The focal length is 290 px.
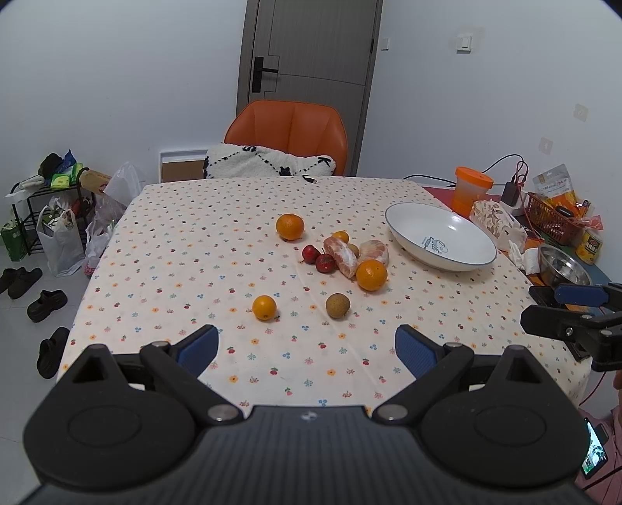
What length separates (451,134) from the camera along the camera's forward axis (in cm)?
114.5

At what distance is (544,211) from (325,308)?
81.0cm

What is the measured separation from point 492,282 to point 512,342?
5.28 inches

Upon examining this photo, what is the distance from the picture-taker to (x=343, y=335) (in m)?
0.292

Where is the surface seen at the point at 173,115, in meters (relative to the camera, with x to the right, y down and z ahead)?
(-0.823, -0.877, 1.461)

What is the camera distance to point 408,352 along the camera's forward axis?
0.412ft

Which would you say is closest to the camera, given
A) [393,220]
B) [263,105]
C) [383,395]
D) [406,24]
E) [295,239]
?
[383,395]

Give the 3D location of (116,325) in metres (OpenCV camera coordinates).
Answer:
(-0.206, 0.070, 0.254)

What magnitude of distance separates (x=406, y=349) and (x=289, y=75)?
1851mm

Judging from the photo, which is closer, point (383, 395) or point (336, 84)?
point (383, 395)

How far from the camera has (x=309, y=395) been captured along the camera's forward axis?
0.230 metres

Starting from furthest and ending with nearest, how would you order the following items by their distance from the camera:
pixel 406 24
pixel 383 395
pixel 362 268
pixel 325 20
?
pixel 325 20 > pixel 406 24 > pixel 362 268 > pixel 383 395

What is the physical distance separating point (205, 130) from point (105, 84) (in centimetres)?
75.5

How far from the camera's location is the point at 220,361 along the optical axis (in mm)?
247

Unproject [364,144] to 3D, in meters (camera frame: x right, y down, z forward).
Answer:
(0.389, -0.810, 1.900)

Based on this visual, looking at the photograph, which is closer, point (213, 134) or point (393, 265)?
point (393, 265)

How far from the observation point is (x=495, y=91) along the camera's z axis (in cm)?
85.0

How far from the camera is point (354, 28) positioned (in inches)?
56.75

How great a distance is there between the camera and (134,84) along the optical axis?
1249 mm

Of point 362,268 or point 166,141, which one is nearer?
point 362,268

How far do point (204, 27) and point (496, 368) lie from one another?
1.911 meters

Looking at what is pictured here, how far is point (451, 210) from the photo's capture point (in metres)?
0.660

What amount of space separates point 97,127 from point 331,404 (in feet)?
6.405
